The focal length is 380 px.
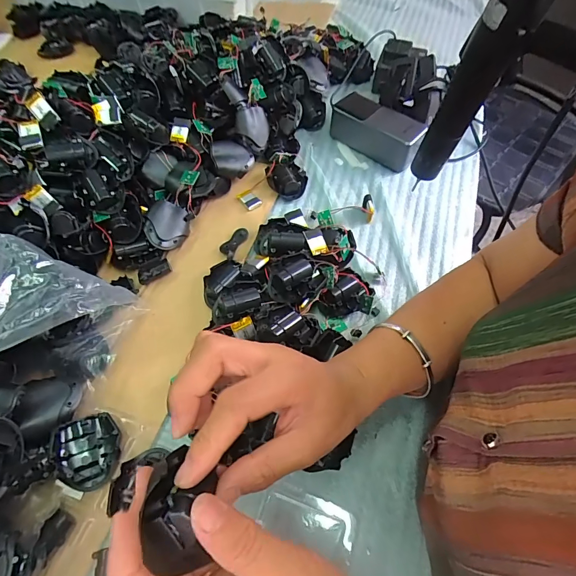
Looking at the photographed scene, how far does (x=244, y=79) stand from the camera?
0.54 metres

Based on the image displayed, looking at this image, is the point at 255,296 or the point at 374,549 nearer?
the point at 374,549

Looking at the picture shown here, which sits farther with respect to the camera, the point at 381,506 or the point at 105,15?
the point at 105,15

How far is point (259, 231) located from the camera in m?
0.46

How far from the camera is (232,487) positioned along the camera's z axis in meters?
0.20

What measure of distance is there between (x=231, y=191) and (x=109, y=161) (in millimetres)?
150

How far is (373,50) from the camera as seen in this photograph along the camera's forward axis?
25.84 inches

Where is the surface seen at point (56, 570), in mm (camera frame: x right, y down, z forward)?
(-183, 224, 297)

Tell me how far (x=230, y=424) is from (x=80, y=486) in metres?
0.21

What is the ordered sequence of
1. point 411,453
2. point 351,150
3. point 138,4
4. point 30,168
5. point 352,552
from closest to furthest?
point 352,552, point 411,453, point 30,168, point 351,150, point 138,4

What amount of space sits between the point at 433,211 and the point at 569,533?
1.266 ft

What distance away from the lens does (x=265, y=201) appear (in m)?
0.50

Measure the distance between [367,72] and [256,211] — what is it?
338 millimetres

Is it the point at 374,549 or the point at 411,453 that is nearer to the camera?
the point at 374,549

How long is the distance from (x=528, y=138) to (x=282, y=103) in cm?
83.2

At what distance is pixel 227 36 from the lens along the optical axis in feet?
1.83

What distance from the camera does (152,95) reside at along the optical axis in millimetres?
493

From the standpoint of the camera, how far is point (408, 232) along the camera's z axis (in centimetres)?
47.2

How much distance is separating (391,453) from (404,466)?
0.01 meters

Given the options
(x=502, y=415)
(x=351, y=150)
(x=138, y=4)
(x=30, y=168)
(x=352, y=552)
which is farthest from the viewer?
(x=138, y=4)

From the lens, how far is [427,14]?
0.74 metres

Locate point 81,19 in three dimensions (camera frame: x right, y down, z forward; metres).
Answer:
(-0.410, -0.533, 0.744)

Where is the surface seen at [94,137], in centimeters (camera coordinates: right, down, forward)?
(-23.1, -18.0, 44.7)
